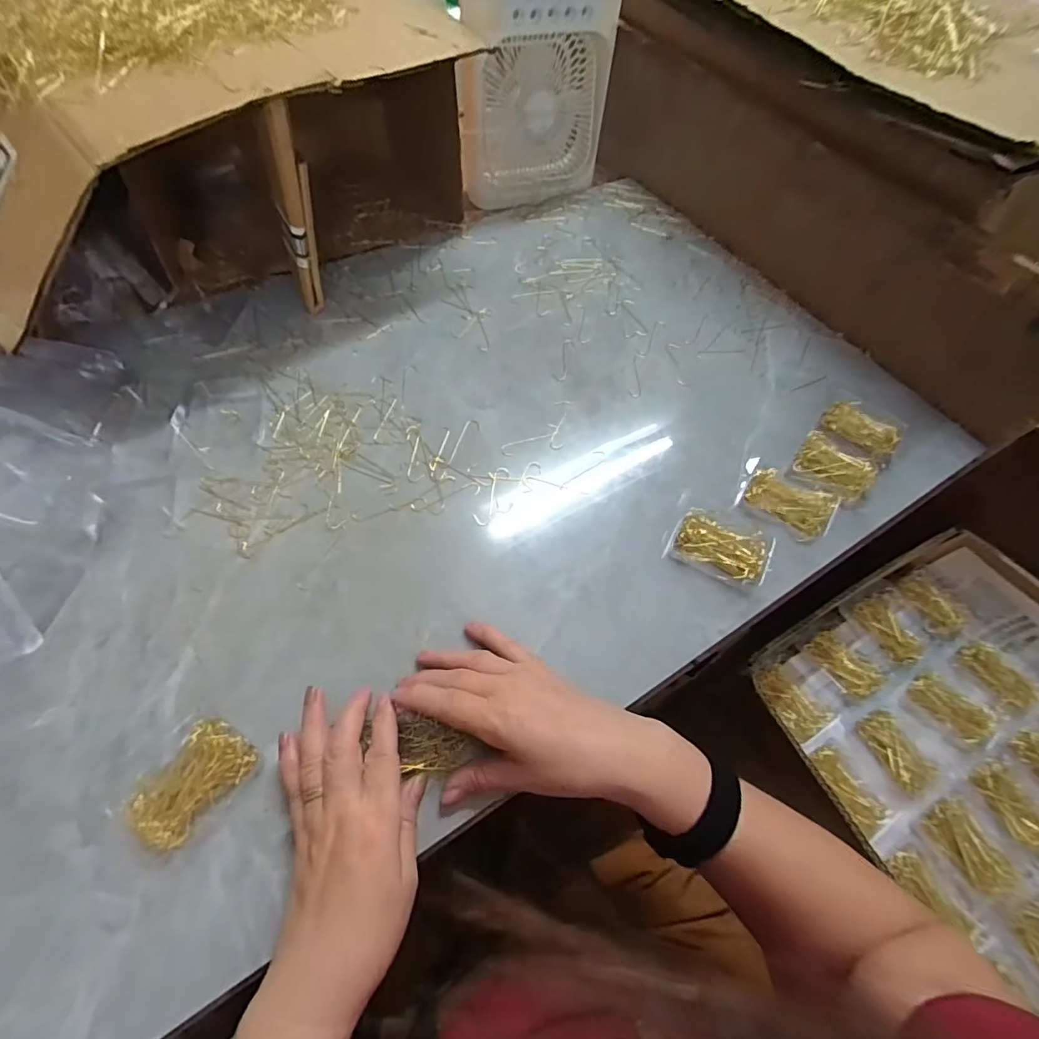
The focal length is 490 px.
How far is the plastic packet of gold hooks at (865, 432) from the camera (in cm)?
49.1
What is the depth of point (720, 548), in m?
0.404
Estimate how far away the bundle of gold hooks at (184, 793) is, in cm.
31.3
